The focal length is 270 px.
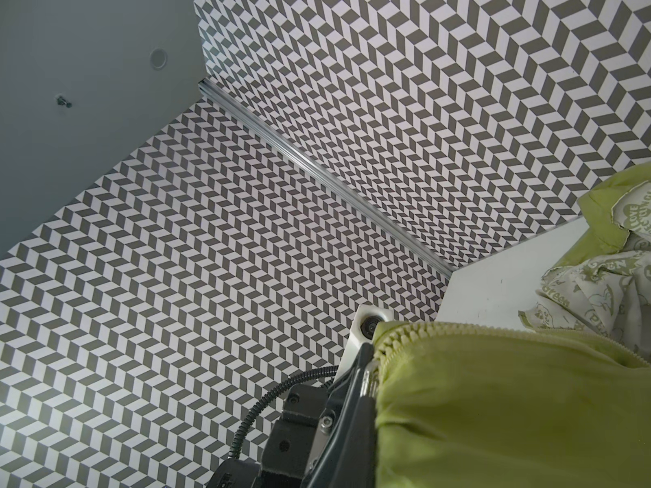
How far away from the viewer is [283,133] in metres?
0.878

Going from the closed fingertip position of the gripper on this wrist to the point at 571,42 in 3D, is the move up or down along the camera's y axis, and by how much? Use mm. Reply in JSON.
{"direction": "up", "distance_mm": 319}

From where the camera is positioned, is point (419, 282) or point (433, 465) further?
point (419, 282)

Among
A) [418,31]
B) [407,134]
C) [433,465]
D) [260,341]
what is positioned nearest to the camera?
[433,465]

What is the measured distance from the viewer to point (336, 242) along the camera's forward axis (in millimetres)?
897

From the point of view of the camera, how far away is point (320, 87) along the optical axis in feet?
2.197

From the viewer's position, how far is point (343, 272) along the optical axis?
88.1cm

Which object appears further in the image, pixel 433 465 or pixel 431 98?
pixel 431 98

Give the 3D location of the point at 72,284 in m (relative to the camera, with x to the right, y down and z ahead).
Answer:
(-0.596, 0.092, 0.740)

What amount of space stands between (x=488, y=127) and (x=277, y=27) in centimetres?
48.5

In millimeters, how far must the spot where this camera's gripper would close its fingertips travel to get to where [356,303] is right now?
791

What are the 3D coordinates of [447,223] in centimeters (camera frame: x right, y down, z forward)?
(36.4, -5.6, 76.7)

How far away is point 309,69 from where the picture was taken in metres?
0.649

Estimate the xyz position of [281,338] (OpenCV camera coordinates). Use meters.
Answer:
(-0.120, 0.256, 0.802)

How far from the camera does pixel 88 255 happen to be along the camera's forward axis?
0.760 metres

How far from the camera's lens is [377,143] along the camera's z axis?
695 mm

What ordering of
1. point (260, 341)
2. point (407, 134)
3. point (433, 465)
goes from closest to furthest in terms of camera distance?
point (433, 465)
point (407, 134)
point (260, 341)

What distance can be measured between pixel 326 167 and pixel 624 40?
0.688 meters

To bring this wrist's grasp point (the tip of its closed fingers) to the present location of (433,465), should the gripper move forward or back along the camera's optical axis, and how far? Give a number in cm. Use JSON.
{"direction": "back", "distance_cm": 2.7}

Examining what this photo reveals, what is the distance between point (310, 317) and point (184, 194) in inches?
19.31

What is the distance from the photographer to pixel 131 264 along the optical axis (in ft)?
2.539

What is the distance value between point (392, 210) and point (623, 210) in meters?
0.542

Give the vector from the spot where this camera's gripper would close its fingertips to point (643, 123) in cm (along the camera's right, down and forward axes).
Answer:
(46.3, -22.5, 25.9)

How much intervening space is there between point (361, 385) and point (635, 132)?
0.578 metres

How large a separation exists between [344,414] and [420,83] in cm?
58.5

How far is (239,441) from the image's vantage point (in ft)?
0.902

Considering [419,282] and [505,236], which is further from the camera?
[419,282]
